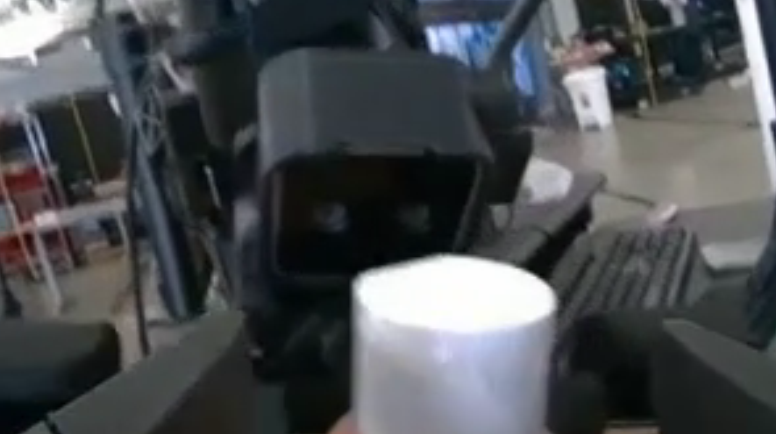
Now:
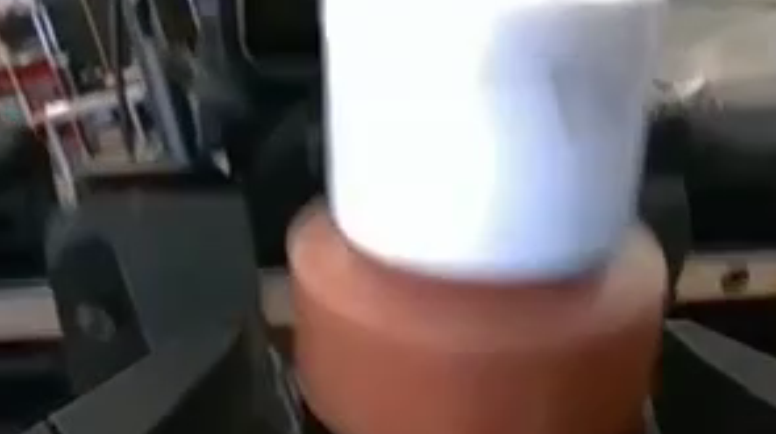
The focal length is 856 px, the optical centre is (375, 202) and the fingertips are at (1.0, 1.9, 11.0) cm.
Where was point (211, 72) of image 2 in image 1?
[252, 283]
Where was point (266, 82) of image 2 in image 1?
[292, 289]
